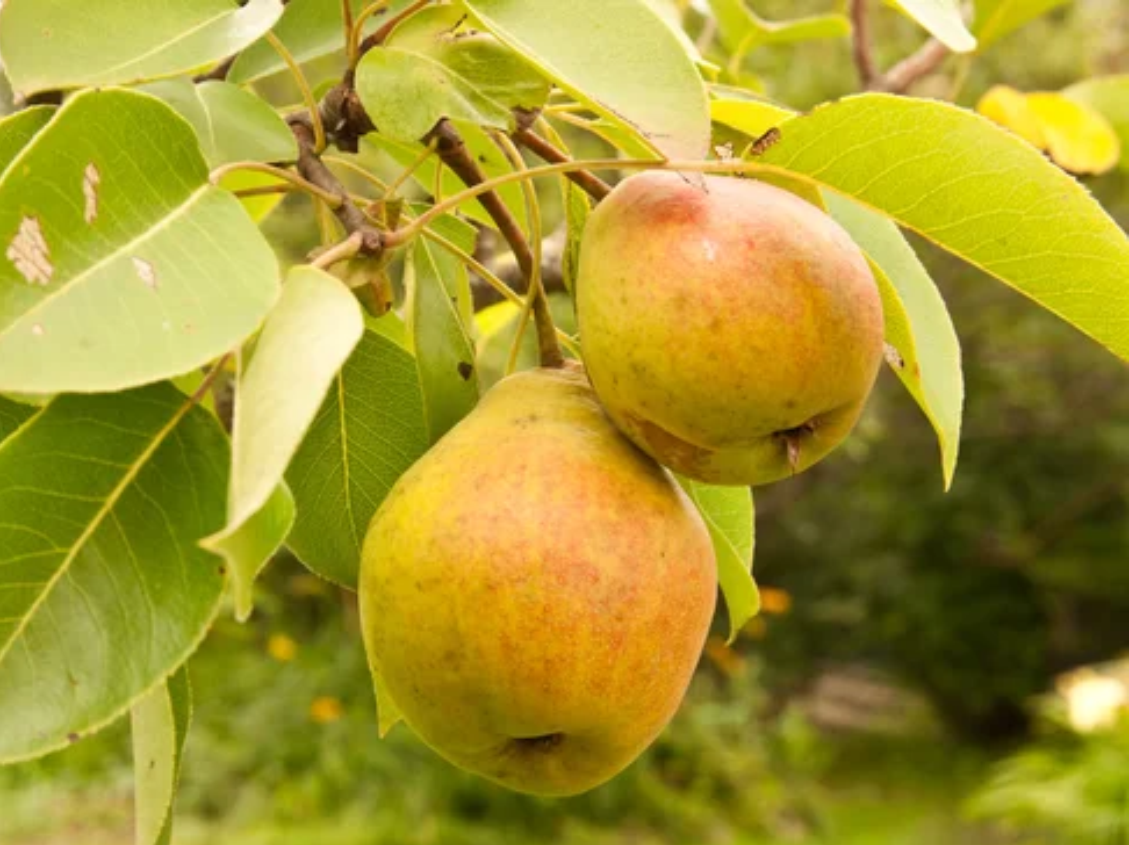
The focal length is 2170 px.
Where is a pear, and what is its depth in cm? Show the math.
Location: (537, 593)
Opposite edges: (533, 792), (537, 370)
Size in pixels = sqrt((537 - 533)^2 + (792 - 370)^2) = 422 px
True size ≈ 8.5 cm
Distance = focal length * true size / size in pixels = 2170 * 8.5 / 422 = 43.7 cm
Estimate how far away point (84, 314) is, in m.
0.382
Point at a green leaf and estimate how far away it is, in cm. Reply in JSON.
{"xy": [63, 579], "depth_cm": 40.9}
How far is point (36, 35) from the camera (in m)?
0.426
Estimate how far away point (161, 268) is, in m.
0.395
